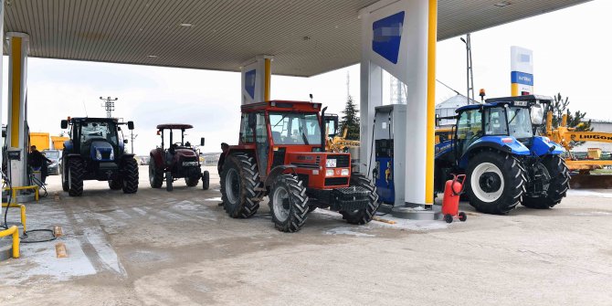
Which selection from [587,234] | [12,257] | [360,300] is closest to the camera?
[360,300]

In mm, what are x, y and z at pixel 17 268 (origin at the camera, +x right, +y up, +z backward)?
(-3374, -1347, -5469)

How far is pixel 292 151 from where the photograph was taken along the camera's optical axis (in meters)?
8.72

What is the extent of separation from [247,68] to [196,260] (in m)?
13.6

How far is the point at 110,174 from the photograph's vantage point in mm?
13727

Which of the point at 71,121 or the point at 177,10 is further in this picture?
the point at 71,121

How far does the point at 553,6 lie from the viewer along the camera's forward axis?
1168 centimetres

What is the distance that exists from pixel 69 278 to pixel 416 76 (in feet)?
23.3

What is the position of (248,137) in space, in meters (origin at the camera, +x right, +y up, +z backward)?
(-1.15, 0.31, -9.39)

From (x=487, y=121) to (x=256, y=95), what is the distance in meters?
9.51

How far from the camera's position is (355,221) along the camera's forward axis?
8.55 metres

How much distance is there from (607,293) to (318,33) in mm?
11271

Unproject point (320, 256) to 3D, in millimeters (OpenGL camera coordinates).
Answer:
(186, -1357, -6141)

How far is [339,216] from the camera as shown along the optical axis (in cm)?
970

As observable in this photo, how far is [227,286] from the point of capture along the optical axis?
190 inches

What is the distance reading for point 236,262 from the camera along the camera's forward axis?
19.1 feet

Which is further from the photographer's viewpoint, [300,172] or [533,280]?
[300,172]

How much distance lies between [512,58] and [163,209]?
14123 mm

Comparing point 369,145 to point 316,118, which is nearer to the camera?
point 316,118

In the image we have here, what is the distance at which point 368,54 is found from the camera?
10977mm

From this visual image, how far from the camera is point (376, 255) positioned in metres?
6.21

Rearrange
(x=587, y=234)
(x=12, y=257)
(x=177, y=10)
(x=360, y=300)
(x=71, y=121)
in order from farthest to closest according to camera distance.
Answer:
(x=71, y=121), (x=177, y=10), (x=587, y=234), (x=12, y=257), (x=360, y=300)

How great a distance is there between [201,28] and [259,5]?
9.24 ft
